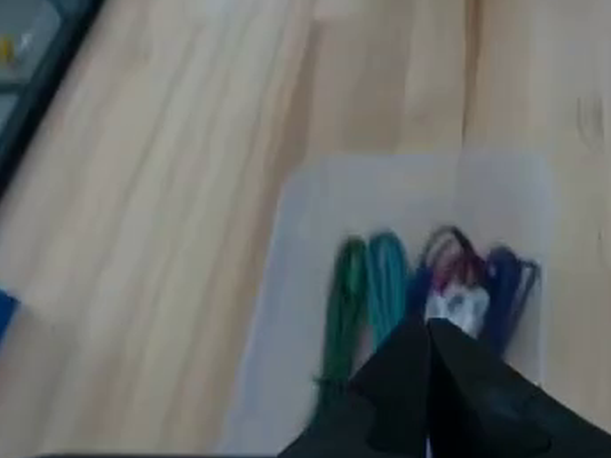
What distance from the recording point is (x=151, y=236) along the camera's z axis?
1.426 ft

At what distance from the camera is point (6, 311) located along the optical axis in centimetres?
43.1

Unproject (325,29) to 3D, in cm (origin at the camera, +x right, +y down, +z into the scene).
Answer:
(1.9, -16.9, 49.7)

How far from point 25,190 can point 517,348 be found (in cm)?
41.6

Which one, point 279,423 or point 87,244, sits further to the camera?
point 87,244

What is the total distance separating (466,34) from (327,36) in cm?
11.7

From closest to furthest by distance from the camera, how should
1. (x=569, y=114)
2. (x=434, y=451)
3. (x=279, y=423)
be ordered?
(x=434, y=451), (x=279, y=423), (x=569, y=114)

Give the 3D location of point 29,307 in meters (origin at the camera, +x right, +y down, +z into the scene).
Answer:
(-0.196, 0.057, 0.437)

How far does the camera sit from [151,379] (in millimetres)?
369

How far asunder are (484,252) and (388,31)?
0.735 feet

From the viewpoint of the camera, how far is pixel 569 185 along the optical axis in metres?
0.343

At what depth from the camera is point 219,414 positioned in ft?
1.118

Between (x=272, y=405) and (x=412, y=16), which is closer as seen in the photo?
(x=272, y=405)

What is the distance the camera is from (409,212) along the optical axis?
37.2 cm

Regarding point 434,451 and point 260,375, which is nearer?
point 434,451

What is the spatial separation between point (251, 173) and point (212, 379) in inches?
6.14

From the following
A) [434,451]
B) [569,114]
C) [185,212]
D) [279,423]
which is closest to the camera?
[434,451]

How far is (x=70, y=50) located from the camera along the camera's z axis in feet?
1.965

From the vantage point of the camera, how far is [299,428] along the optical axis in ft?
1.049

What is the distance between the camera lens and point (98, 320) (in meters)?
0.409

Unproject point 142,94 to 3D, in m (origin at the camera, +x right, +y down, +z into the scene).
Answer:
(-0.139, -0.116, 0.528)

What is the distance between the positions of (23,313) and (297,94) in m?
0.258

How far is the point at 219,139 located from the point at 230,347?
0.179 meters
